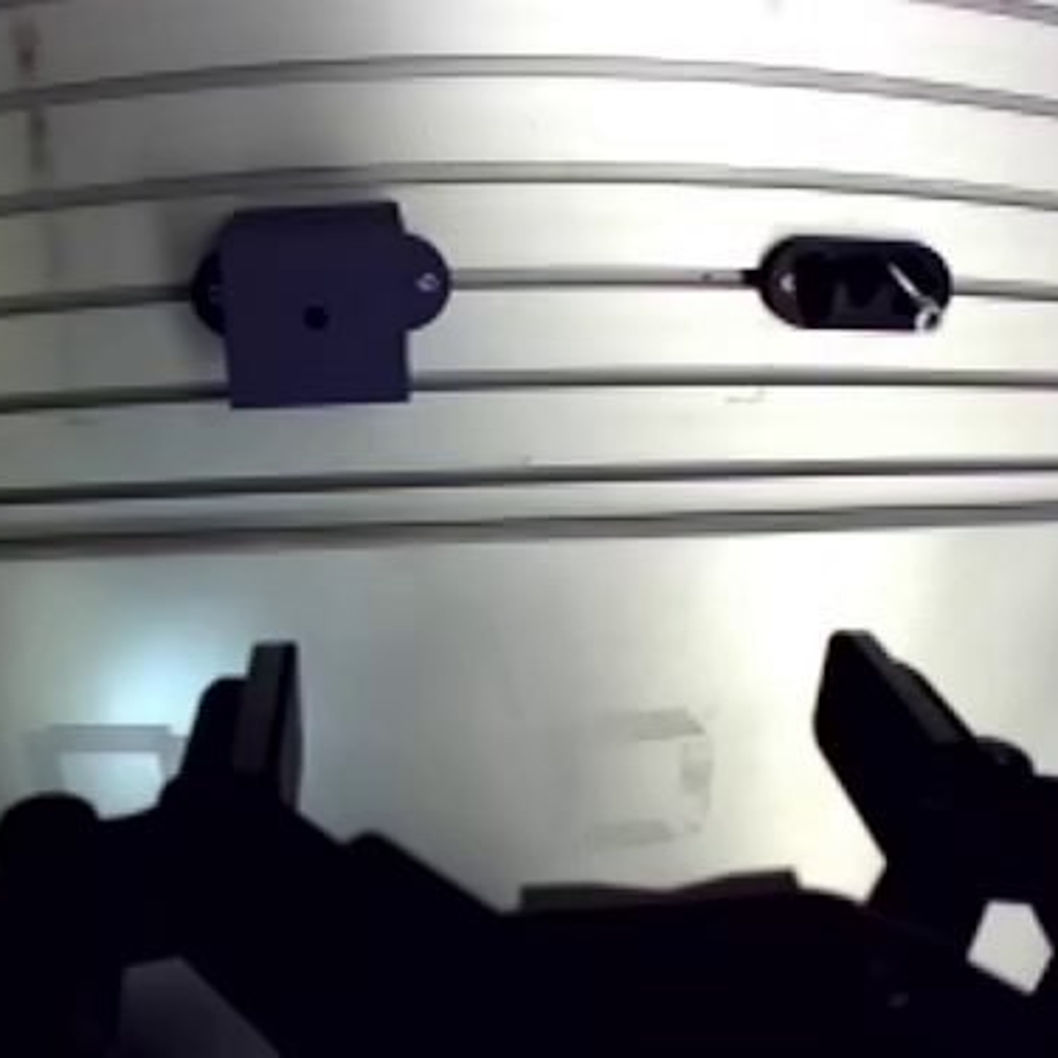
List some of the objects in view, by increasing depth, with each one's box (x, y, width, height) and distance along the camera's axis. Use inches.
1. dark purple square box: [214, 203, 236, 205], 16.8 in
2. black oval plastic part: [757, 236, 197, 96], 18.6 in
3. black oval plastic part: [189, 234, 264, 101], 19.0 in

